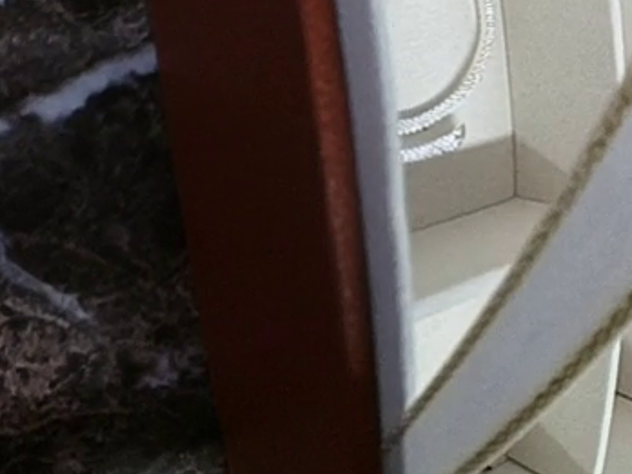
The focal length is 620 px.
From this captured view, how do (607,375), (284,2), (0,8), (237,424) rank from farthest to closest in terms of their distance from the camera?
(607,375)
(237,424)
(0,8)
(284,2)

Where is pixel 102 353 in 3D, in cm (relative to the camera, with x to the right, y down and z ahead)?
(-4.1, 2.3, 11.5)

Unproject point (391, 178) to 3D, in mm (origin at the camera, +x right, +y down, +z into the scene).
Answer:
(8, -6, 63)

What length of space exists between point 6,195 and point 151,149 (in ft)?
0.093

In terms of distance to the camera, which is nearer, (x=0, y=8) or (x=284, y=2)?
(x=284, y=2)

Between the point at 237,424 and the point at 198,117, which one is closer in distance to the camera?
the point at 198,117

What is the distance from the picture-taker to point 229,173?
3.54 inches

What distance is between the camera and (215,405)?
0.427 feet

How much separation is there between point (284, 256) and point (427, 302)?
59mm

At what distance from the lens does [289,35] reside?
0.213 ft

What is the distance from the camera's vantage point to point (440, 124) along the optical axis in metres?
0.142

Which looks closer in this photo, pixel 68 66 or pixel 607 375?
pixel 68 66

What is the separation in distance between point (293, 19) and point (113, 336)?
7.7 cm

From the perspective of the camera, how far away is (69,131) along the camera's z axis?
10.4 centimetres

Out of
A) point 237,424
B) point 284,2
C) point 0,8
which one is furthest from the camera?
point 237,424

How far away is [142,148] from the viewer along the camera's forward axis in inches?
4.40

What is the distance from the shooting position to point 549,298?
0.155 feet

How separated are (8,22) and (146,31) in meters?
0.026

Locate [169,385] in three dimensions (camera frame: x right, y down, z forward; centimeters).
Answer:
(-3.0, 3.1, 12.4)

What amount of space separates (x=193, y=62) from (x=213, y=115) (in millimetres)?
10

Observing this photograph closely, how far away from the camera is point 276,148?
2.91 inches

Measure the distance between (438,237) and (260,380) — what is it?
6.4 centimetres

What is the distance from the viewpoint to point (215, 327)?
0.114 m
